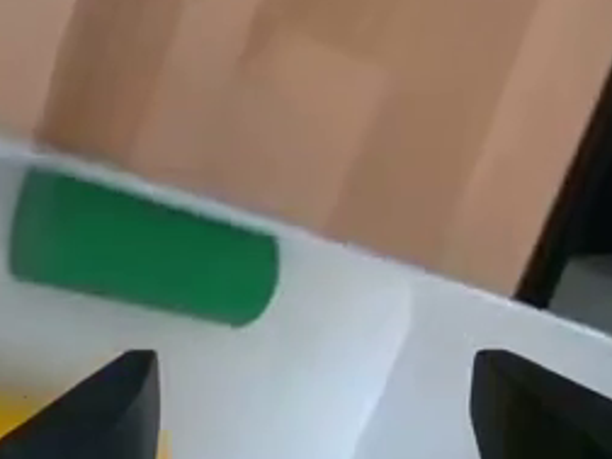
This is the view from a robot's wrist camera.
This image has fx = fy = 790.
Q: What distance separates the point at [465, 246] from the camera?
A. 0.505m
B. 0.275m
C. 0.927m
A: B
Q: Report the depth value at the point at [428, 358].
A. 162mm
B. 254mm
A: B
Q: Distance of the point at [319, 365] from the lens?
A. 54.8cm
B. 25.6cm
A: B
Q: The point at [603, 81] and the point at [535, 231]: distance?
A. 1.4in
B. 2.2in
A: B
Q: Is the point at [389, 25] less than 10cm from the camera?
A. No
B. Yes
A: A
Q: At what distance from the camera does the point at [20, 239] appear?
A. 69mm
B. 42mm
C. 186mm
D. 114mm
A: C
